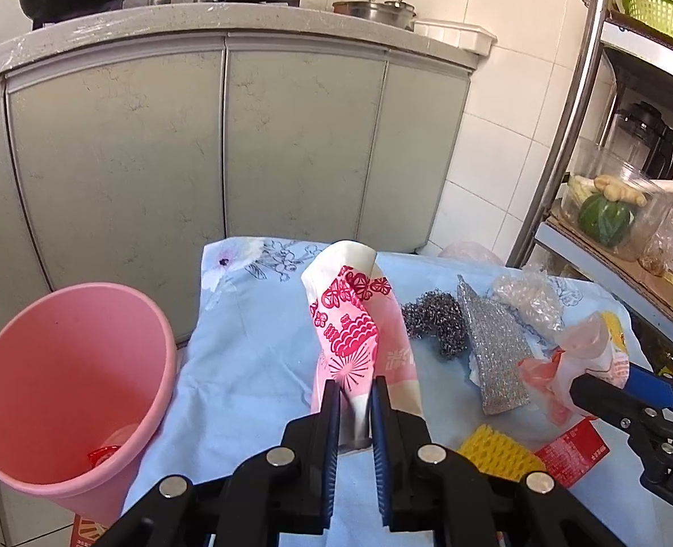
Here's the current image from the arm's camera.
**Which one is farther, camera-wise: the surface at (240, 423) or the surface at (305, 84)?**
The surface at (305, 84)

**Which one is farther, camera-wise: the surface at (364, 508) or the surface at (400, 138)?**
The surface at (400, 138)

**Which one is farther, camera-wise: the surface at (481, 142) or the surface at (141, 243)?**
The surface at (481, 142)

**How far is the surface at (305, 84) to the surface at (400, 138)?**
34.5cm

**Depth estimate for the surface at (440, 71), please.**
82.9cm

